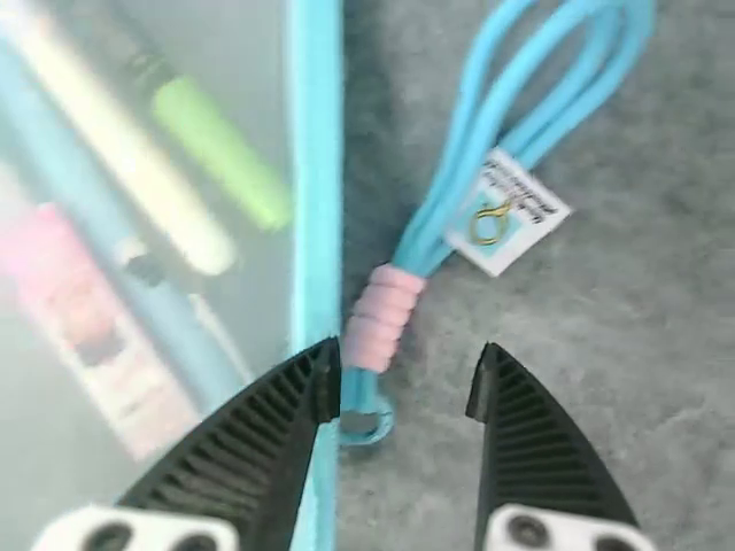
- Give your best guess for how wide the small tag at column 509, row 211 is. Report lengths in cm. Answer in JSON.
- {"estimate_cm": 3.0}
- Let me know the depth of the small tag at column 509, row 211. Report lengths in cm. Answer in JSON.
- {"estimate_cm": 15.5}
